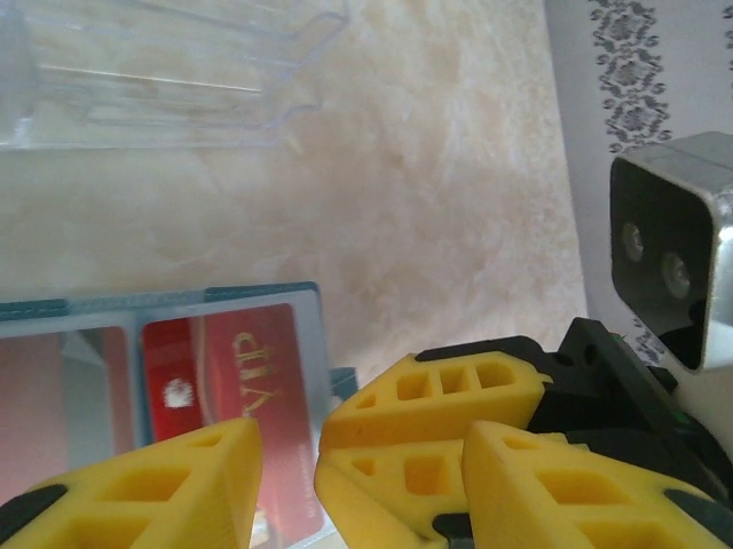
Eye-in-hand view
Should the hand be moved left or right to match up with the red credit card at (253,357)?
left
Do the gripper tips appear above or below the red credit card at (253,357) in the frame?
below
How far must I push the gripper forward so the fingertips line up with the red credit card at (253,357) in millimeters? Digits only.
63
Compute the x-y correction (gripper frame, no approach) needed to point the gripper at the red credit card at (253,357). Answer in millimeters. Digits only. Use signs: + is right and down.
-39, 24
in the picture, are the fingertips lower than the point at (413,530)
no
